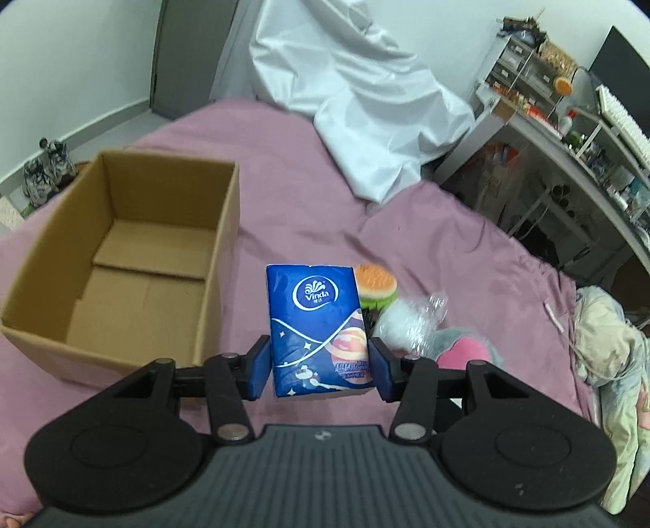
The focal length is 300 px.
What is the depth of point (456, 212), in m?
0.481
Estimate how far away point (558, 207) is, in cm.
67.7
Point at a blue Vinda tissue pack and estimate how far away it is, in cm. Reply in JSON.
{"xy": [317, 321], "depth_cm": 14.0}
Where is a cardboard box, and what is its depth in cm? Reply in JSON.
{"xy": [122, 277], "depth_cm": 24.6}
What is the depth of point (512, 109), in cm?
40.0
